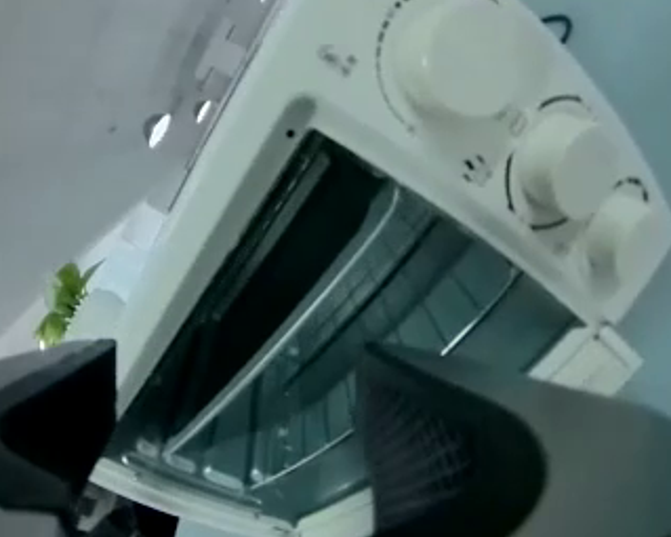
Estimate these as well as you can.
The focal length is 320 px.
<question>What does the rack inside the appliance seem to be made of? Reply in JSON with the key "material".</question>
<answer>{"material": "metal"}</answer>
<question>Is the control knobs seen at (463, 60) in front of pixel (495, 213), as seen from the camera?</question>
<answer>yes</answer>
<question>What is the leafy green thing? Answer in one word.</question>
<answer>Plant</answer>
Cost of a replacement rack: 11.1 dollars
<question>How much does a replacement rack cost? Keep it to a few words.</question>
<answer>11.1 dollars</answer>
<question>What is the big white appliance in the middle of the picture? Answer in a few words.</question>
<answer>A toaster oven</answer>
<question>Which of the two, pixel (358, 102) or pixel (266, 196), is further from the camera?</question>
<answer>pixel (266, 196)</answer>
